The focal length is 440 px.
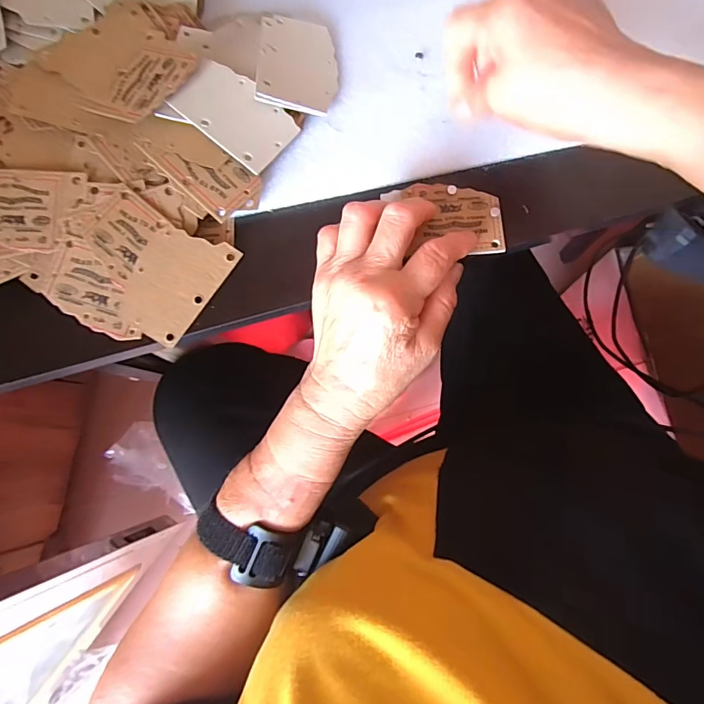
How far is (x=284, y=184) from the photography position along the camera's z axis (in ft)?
1.02

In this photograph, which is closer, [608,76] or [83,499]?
[608,76]

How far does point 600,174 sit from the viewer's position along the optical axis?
0.30 m

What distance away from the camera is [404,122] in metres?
0.31

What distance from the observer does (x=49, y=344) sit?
1.571 ft

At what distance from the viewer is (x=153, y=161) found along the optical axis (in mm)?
297

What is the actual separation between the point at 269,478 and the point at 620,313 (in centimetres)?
51.6

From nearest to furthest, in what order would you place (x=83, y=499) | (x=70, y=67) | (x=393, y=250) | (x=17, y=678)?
(x=393, y=250) → (x=70, y=67) → (x=17, y=678) → (x=83, y=499)

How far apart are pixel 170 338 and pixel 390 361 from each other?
15.2 cm

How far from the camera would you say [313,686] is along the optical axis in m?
0.21

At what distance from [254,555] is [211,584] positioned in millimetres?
32

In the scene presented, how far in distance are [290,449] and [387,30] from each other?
33.1 centimetres

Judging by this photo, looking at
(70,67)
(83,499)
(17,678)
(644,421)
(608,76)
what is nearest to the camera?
(608,76)

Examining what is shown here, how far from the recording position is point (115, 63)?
299 millimetres

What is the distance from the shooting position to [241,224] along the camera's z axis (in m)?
0.32

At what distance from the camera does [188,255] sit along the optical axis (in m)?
0.30

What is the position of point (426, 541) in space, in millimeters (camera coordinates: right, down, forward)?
(45, 105, 265)

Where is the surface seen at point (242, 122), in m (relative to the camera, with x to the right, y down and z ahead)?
(-0.076, -0.164, 0.298)

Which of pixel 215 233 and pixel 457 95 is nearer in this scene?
pixel 457 95

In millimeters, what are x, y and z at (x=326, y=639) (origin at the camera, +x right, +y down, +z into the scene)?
(-9, 127, 222)

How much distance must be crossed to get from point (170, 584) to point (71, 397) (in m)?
0.84

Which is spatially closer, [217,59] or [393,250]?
[393,250]

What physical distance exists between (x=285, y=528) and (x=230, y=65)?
0.31 meters
